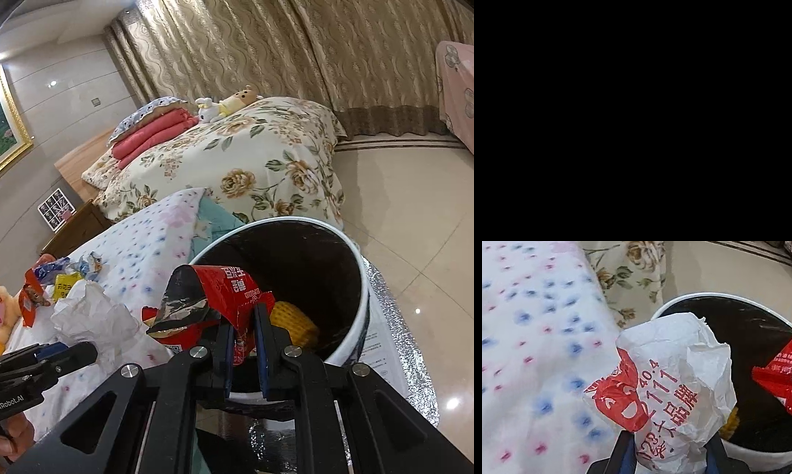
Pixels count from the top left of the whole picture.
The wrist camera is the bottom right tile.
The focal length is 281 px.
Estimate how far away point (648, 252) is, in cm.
75.5
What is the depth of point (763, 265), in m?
1.635
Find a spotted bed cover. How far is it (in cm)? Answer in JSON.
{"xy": [507, 321], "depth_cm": 18.9}
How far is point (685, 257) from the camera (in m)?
1.396
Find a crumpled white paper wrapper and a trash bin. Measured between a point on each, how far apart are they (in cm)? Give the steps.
Crumpled white paper wrapper: pixel (675, 385), depth ~ 11.1 cm
Trash bin: pixel (775, 455), depth ~ 18.8 cm
Difference across the image ~ 9.6 cm
Depth difference = 18.8 - 11.1 = 7.7 cm
Total distance = sqrt(difference across the image**2 + depth difference**2) = sqrt(9.6**2 + 7.7**2) = 12.3 cm
